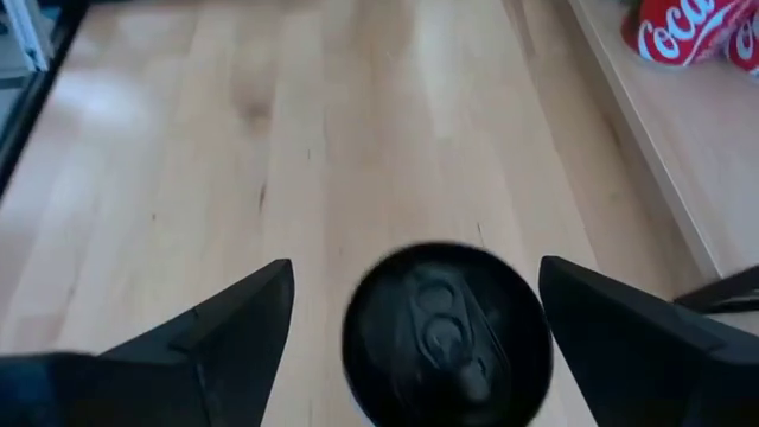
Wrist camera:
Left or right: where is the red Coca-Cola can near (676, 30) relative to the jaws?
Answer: right
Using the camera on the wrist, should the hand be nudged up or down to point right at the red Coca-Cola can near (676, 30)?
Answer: up
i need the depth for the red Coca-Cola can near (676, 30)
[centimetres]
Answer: about 25.5 cm
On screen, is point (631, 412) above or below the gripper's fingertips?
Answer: below
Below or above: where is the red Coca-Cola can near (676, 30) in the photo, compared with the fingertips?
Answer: above
